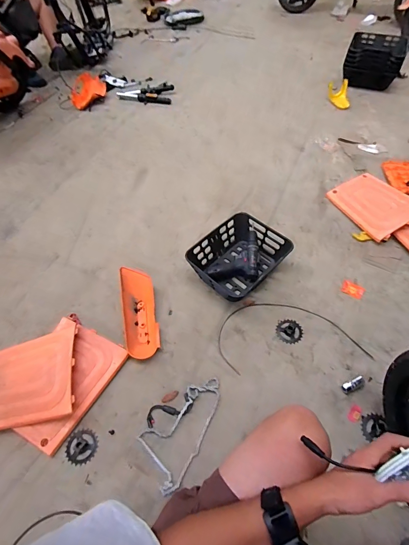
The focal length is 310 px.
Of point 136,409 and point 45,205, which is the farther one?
point 45,205

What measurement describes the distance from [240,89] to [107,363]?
1816 mm

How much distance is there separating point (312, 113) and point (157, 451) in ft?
6.08

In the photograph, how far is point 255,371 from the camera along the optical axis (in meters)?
0.96

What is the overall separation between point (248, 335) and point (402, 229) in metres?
0.76

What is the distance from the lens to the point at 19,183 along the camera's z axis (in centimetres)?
155.8

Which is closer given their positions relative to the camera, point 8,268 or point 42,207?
point 8,268

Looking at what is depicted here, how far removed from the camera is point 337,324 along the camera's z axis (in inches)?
41.40

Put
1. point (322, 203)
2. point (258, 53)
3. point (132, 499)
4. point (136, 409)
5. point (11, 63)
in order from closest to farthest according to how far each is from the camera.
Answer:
point (132, 499) < point (136, 409) < point (322, 203) < point (11, 63) < point (258, 53)

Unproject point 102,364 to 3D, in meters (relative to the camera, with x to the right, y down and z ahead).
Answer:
(-0.317, 0.285, 0.970)

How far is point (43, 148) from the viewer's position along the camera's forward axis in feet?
5.68

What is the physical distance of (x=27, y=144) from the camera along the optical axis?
1770 millimetres

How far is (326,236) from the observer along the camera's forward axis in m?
1.28

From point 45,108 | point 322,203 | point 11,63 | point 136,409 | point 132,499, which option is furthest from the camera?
point 45,108

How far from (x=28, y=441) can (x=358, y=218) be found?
138.5cm

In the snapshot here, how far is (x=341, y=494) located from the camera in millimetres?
388

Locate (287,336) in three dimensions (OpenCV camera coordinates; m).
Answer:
(0.275, 0.211, 1.037)

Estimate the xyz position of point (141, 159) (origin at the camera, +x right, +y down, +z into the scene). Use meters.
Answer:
(-0.324, -0.582, 1.613)

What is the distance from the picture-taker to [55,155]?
5.528 feet

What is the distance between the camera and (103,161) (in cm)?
164.5

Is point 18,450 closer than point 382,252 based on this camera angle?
Yes

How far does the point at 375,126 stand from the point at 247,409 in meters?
1.71

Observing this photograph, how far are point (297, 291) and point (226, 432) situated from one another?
52.5 cm
